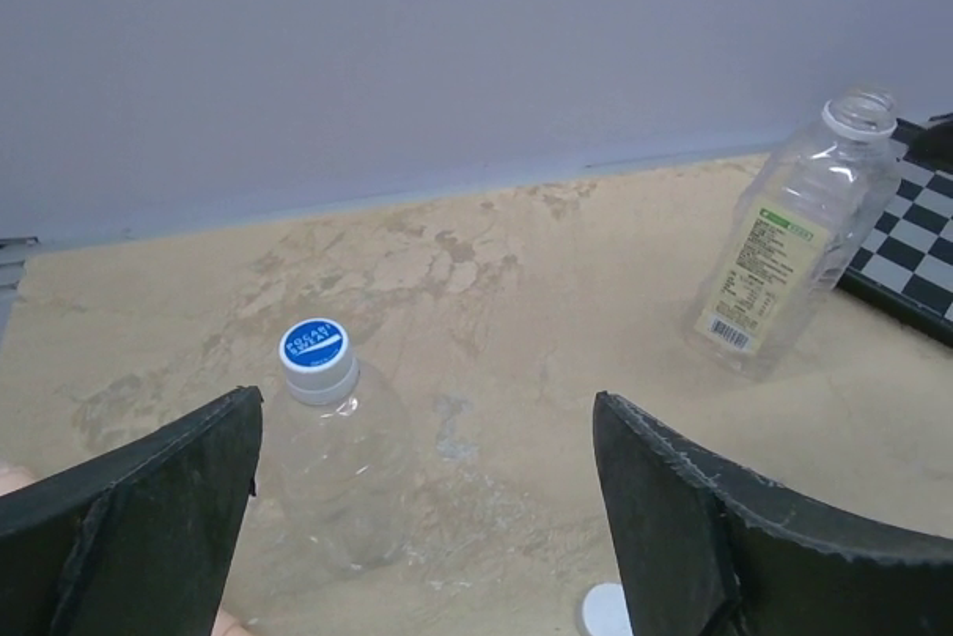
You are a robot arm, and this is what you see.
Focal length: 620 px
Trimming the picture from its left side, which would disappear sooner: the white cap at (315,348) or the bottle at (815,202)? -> the white cap
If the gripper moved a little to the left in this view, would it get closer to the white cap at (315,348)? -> yes
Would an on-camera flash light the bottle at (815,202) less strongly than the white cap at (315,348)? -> yes
